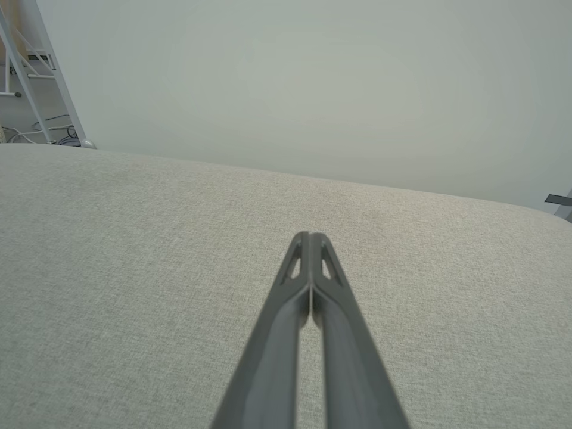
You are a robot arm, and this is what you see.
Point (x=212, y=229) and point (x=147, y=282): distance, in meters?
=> approx 0.087 meters
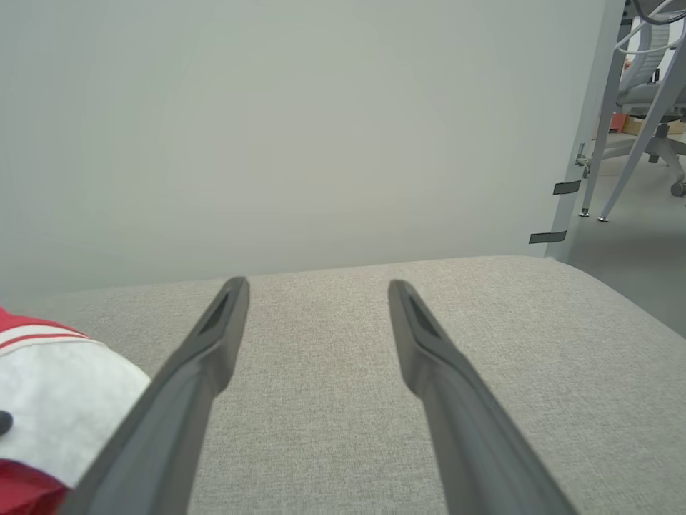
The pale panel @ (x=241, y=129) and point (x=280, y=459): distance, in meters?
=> approx 0.485 meters
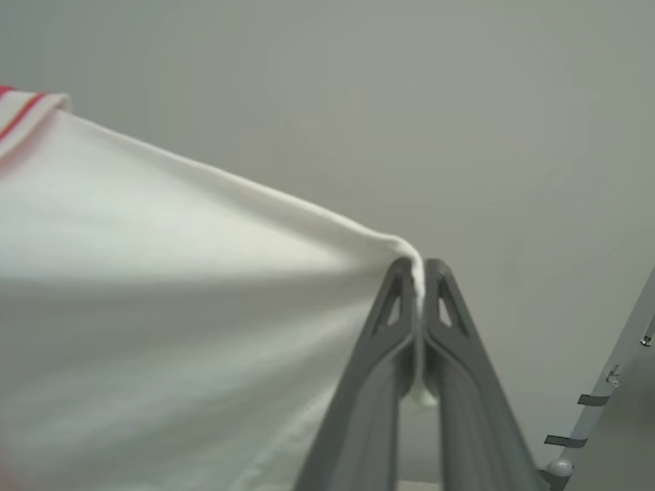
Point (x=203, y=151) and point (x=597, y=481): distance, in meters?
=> approx 1.108 meters
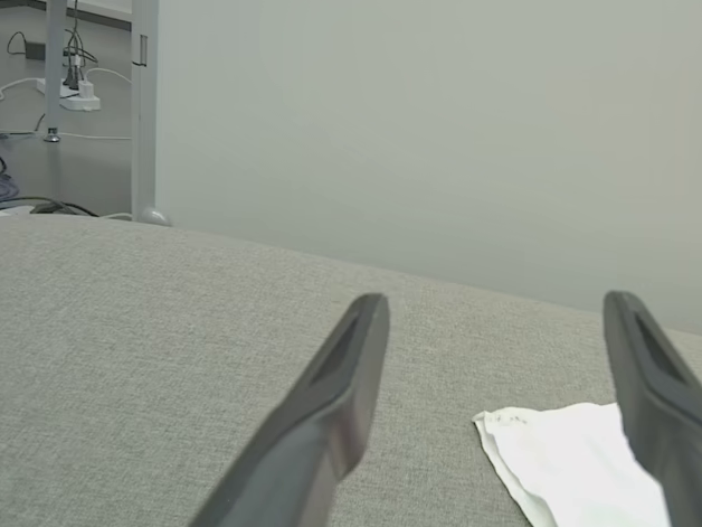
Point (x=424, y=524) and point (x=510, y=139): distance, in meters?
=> approx 0.492 meters
